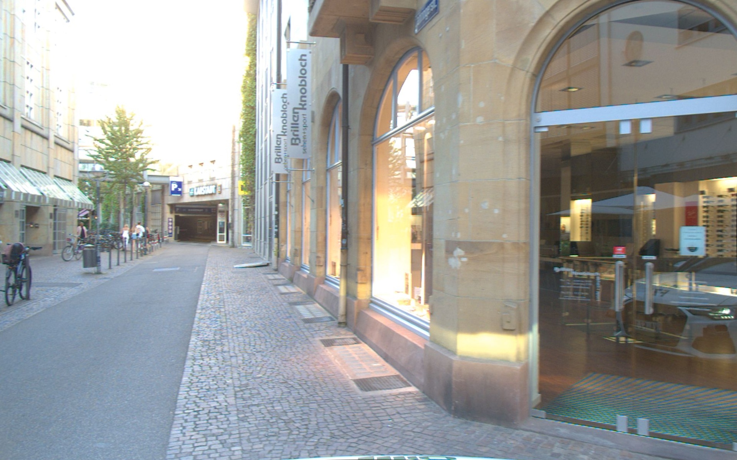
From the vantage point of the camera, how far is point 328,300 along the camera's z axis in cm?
1113

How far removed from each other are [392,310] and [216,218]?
53391 mm

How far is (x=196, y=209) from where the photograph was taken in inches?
2191

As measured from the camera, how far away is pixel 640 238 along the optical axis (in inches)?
580

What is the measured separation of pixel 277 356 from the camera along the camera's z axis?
718 centimetres

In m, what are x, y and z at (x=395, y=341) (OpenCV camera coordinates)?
(0.23, 1.20, 6.79)

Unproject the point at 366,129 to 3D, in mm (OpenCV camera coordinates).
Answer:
(-112, -1270, 8552)

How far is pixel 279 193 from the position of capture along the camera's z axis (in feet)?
67.6

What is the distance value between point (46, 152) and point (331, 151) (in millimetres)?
22870

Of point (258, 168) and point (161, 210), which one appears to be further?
point (161, 210)

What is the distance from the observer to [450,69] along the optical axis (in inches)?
205

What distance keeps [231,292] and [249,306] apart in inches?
103

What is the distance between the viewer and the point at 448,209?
17.1ft

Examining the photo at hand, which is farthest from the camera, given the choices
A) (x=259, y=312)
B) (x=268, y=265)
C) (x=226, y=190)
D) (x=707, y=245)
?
(x=226, y=190)

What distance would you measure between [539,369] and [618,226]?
15367 millimetres

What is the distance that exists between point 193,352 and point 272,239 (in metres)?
16.1

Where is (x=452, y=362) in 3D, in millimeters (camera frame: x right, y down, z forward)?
(629, 1048, 4989)

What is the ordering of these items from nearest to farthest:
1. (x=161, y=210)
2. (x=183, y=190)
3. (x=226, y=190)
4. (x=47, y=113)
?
(x=47, y=113) < (x=226, y=190) < (x=183, y=190) < (x=161, y=210)

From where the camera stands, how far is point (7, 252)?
11.9 meters

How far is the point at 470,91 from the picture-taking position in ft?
15.9

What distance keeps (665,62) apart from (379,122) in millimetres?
3621

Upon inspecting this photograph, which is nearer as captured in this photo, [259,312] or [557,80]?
[557,80]
